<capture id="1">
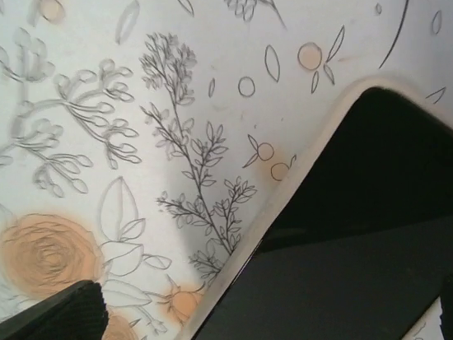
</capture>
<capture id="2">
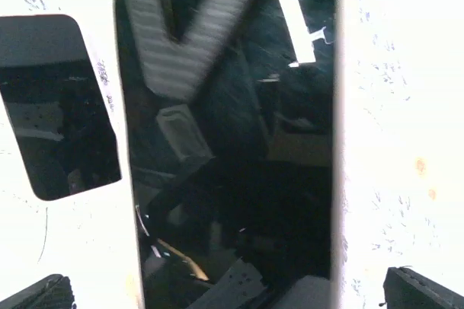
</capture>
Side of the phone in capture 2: left.
